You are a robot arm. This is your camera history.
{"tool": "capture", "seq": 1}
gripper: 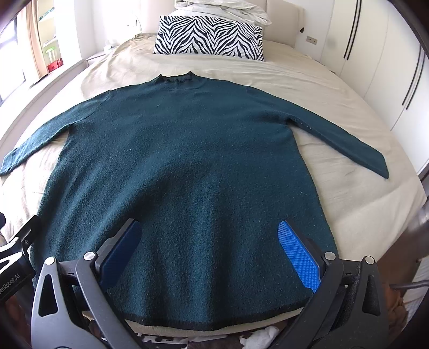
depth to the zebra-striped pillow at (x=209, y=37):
676 millimeters
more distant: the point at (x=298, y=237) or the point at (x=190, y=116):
the point at (x=190, y=116)
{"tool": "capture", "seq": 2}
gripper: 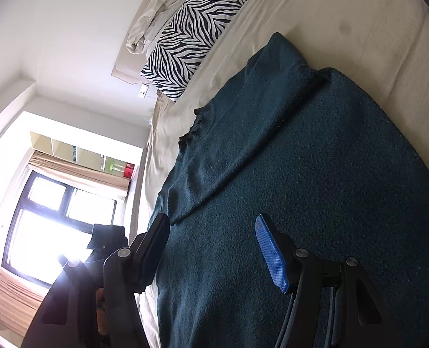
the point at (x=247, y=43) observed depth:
333 millimeters
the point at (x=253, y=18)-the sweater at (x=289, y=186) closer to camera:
the sweater at (x=289, y=186)
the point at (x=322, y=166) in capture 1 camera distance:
293 millimeters
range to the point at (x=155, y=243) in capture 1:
190 millimeters
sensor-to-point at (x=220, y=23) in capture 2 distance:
540 millimeters
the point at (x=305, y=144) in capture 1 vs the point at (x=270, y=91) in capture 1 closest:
the point at (x=305, y=144) in capture 1
